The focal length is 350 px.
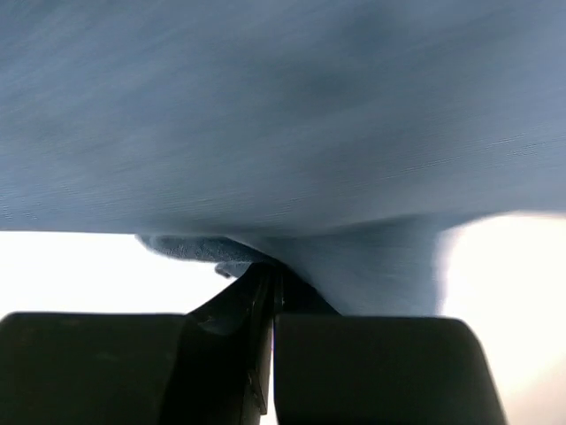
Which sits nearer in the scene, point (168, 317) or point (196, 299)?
point (168, 317)

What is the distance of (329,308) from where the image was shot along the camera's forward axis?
0.084 meters

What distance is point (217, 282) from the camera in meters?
0.182

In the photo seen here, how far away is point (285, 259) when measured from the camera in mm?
113

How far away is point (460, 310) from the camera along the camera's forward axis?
214mm

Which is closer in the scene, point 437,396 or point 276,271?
point 437,396

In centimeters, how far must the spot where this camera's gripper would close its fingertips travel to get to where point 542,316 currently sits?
19.2

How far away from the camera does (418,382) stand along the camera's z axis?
0.030m

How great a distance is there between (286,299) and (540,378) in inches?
9.97

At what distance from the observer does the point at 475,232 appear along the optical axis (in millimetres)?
195

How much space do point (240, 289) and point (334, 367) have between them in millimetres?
67

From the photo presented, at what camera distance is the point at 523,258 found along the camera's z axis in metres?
0.205

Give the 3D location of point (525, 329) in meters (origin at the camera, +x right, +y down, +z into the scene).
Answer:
(0.154, 0.079, 0.225)

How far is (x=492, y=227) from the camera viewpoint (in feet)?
0.641

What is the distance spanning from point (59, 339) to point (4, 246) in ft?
0.561

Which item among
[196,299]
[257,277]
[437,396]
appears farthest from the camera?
[196,299]

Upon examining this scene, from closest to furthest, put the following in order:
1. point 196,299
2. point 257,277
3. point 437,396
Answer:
point 437,396
point 257,277
point 196,299

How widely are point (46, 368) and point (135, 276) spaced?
0.156 m

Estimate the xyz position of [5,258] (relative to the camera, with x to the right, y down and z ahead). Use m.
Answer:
(-0.136, 0.023, 0.163)

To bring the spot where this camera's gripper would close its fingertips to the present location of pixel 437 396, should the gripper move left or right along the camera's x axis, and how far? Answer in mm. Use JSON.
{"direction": "right", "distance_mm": 18}

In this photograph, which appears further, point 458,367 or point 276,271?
point 276,271

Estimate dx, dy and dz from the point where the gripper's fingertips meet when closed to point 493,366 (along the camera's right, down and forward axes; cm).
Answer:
(14.3, 8.7, 8.3)

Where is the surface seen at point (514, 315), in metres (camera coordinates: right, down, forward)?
(0.143, 0.068, 0.220)

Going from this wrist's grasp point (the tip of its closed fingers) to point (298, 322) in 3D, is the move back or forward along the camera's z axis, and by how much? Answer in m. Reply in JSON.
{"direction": "back", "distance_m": 0.115}

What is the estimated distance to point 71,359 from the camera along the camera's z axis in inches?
1.23
